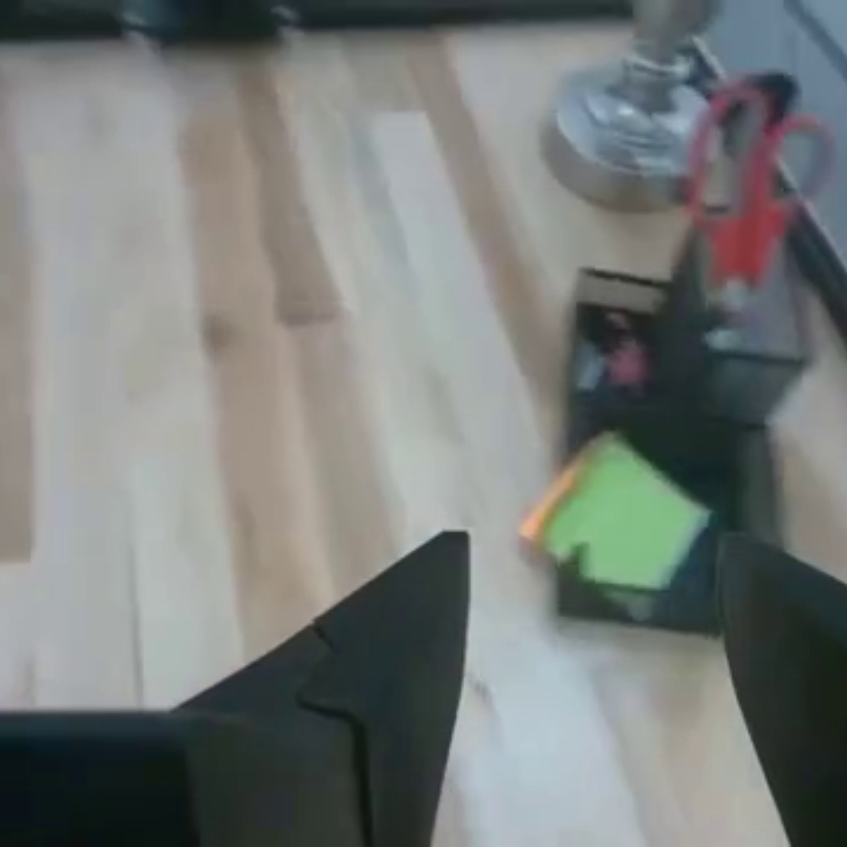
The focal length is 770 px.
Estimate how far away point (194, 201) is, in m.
0.490
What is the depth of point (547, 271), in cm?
50.8
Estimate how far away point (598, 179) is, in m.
0.540
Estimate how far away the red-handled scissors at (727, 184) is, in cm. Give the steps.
Real size ≈ 6.1 cm
Edges: (691, 162), (789, 223)
Apparent size = √((789 − 691)² + (223 − 162)²) = 115 px
Depth = focal length × real size ÷ apparent size = 770 × 6.1 ÷ 115 = 40.8 cm
